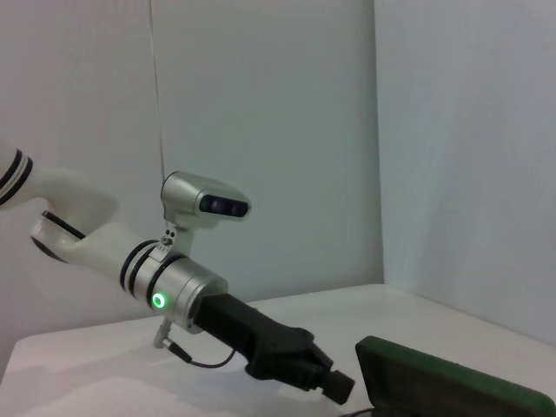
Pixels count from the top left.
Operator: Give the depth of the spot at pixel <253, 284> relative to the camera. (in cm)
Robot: 87.4
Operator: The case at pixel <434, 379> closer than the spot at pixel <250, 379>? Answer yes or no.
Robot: Yes
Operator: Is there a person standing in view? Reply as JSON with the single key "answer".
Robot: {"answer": "no"}
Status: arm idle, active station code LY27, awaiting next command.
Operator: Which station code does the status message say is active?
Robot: The active station code is LY27.
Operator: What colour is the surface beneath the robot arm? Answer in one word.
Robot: White
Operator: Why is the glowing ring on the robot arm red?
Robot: It's green, not red.
